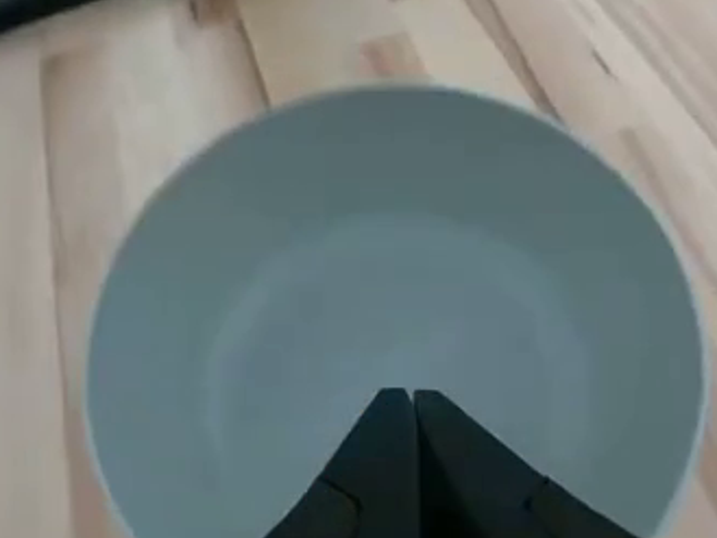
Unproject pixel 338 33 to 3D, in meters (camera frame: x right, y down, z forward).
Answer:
(-0.012, -0.147, 0.449)

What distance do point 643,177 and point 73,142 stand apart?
0.326 m

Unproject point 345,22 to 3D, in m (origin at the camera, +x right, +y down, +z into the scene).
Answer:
(-0.008, -0.155, 0.454)

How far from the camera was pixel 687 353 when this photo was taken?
0.172 meters

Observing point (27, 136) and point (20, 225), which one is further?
point (27, 136)

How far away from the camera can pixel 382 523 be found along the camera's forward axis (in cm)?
6.4

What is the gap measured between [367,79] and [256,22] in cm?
9.8

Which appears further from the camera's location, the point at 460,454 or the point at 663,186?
the point at 663,186

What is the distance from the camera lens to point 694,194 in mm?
343

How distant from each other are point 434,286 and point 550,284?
38 mm

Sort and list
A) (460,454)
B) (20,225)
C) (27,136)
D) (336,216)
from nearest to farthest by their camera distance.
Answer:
(460,454)
(336,216)
(20,225)
(27,136)

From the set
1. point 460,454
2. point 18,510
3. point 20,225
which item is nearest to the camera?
point 460,454

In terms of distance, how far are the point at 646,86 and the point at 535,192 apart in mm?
216

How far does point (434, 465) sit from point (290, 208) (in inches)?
5.94

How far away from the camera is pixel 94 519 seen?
0.298m

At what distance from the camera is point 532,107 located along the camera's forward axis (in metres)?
0.391

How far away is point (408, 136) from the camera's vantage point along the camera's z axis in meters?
0.221

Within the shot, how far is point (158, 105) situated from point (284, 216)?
250mm

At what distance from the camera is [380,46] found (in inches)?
17.19

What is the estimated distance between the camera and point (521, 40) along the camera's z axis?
421 millimetres

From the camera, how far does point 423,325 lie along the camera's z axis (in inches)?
9.21

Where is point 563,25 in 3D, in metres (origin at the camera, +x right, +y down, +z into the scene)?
(0.121, -0.144, 0.425)

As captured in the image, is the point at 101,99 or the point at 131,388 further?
the point at 101,99
